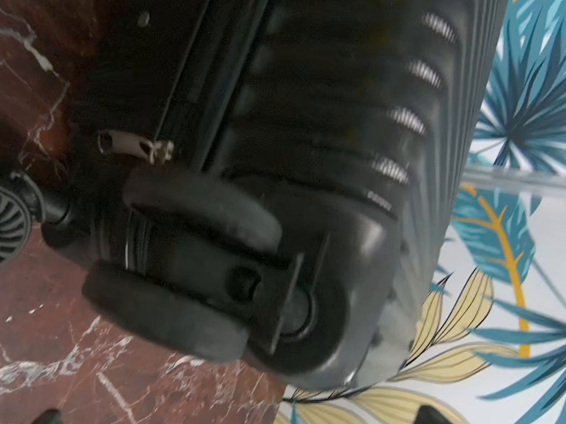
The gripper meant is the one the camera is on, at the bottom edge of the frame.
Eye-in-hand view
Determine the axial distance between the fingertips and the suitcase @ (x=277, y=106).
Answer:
Still 100 millimetres.
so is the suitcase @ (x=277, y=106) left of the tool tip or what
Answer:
No.
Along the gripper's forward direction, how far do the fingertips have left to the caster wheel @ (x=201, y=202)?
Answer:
30 millimetres forward.
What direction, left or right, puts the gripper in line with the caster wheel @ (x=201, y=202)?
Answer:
Confirmed: left.
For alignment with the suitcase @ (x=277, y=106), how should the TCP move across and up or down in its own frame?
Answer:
It's 17 millimetres right and 55 millimetres up in the gripper's frame.
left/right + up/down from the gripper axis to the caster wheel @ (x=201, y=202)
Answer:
Shift 10 millimetres left and 44 millimetres up.
